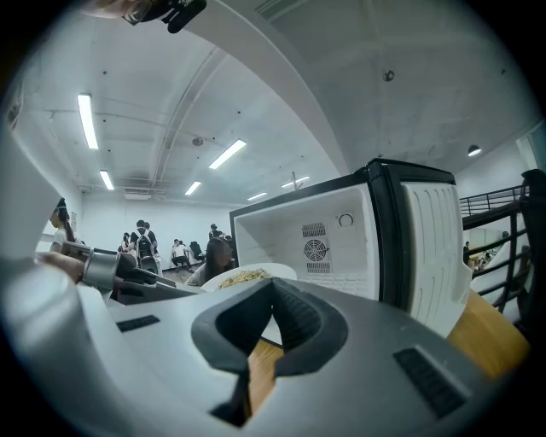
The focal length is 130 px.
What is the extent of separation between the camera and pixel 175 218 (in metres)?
4.16

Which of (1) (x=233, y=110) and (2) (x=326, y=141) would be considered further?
(1) (x=233, y=110)

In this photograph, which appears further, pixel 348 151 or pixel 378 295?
pixel 348 151

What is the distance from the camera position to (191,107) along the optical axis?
5.138 feet

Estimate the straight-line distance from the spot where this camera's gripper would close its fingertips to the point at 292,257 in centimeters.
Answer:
41.4

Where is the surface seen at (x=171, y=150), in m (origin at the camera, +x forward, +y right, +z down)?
(2.398, -2.440, -1.570)

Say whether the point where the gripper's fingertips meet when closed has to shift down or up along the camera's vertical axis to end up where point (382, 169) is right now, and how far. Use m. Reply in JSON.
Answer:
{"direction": "up", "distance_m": 0.119}

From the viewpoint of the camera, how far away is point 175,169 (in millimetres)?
3376

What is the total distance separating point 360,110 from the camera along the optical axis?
1991 mm

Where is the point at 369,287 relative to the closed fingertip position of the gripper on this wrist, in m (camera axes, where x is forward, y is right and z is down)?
(0.085, 0.190, 0.082)

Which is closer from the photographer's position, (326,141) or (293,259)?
(293,259)

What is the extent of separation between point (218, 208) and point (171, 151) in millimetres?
3168

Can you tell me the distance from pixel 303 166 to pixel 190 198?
15.339 feet

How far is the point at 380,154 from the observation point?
3.37 m

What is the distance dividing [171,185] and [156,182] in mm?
601

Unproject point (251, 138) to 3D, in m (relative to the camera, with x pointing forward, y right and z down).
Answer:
(3.045, -0.575, -2.031)

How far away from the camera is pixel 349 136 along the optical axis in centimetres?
283.9

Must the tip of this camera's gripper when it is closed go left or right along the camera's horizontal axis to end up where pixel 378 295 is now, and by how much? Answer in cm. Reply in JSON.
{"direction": "right", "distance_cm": 18.9}

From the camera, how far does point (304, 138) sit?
10.814ft

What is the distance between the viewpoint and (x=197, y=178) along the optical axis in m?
4.22

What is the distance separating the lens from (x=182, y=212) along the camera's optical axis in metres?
4.38

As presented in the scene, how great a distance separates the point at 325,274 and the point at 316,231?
6.17 inches

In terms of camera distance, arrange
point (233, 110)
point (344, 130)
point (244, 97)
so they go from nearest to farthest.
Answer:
point (244, 97)
point (233, 110)
point (344, 130)

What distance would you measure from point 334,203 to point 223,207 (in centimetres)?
568.6

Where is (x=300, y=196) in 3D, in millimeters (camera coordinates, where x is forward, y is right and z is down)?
(266, 58, -41)

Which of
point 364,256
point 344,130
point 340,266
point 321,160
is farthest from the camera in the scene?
point 321,160

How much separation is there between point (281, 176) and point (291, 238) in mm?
5130
